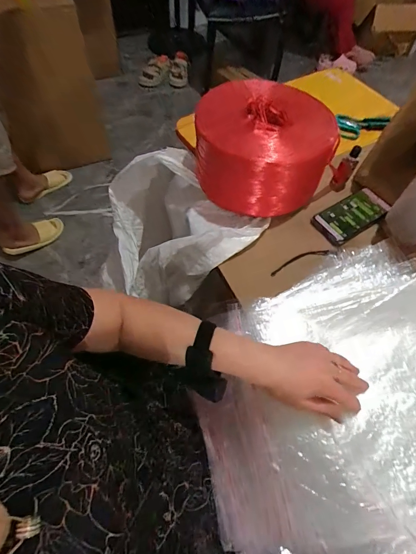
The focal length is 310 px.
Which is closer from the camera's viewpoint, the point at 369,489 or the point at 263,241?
the point at 369,489

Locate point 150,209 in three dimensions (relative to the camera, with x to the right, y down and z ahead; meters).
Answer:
(-0.154, -0.181, 0.839)

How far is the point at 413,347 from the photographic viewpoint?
0.465m

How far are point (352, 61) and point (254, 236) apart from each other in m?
2.254

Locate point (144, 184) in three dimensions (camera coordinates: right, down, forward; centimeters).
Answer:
(-14.9, -21.9, 73.5)

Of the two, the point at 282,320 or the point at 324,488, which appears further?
the point at 282,320

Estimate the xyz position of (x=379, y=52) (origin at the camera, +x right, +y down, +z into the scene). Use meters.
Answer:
(1.169, -1.528, 2.121)

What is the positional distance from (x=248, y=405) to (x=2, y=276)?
353 mm

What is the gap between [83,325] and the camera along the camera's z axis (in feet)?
1.148

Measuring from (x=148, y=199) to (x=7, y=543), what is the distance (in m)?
0.730

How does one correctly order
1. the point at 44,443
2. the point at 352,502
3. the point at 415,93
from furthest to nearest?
the point at 415,93, the point at 352,502, the point at 44,443

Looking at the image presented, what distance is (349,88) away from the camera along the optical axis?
0.881 metres

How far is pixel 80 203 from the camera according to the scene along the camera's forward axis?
1448 millimetres

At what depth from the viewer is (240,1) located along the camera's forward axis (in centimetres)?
138.2

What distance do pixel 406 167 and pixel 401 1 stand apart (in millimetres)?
2196

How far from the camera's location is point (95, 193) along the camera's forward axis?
4.821ft

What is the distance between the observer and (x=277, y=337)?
47.3 cm

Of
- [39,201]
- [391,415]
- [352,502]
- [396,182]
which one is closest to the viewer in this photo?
[352,502]

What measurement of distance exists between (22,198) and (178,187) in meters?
1.023

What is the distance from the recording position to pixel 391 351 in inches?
18.21

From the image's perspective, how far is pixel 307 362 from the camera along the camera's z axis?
37.7cm

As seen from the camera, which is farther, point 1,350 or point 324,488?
point 324,488

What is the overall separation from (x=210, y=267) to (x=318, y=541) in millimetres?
404
